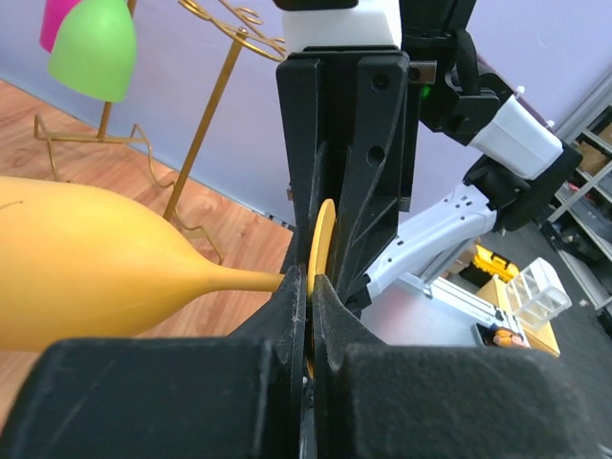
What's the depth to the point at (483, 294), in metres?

2.190 metres

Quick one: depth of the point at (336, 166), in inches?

7.9 inches

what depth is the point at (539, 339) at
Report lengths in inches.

69.9 inches

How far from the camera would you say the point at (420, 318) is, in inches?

29.3 inches

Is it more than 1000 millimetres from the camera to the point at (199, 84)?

no

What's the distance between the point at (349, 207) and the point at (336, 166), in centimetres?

3.4 centimetres

